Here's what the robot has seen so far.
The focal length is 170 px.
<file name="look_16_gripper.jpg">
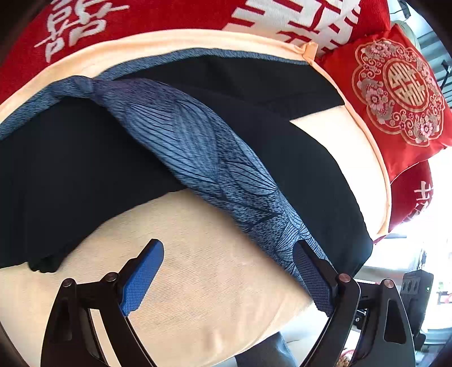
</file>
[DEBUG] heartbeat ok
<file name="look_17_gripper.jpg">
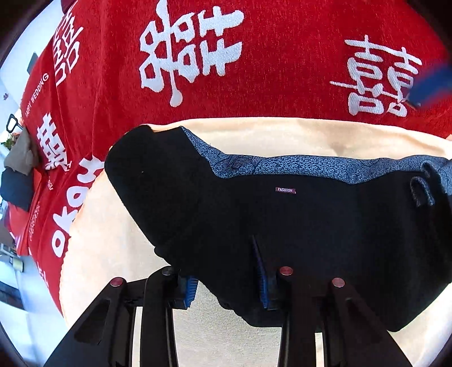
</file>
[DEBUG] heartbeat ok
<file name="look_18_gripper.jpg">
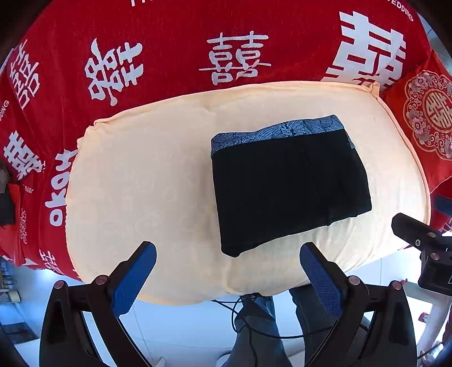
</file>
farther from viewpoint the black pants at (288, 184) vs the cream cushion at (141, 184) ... the cream cushion
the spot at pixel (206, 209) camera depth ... 36 centimetres
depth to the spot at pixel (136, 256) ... 9 centimetres
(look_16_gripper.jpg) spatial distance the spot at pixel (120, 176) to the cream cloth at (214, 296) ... 13 centimetres
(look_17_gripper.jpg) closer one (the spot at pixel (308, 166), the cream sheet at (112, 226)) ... the spot at pixel (308, 166)
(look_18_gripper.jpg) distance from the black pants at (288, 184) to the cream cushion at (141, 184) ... 32 centimetres
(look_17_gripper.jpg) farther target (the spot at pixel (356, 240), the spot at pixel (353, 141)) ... the spot at pixel (353, 141)
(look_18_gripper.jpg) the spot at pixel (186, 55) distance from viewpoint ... 32 centimetres
